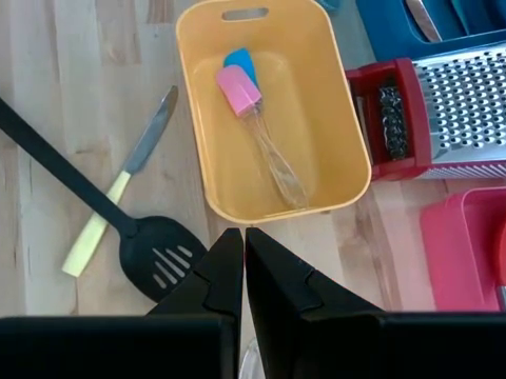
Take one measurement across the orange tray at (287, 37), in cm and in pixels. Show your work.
True span ≈ 15.3 cm
Edge pixels: (193, 118), (349, 91)
Span in the image = √((349 − 193)² + (118 − 91)²) = 158 px
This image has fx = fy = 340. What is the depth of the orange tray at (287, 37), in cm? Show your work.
Depth = focal length × true span / span in the image = 340 × 15.3 / 158 = 32.9 cm
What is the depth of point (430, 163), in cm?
30.2
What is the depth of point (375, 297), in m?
0.352
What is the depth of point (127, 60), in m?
0.371
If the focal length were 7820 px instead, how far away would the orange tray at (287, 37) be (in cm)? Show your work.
Depth = focal length × true span / span in the image = 7820 × 15.3 / 158 = 757.3 cm
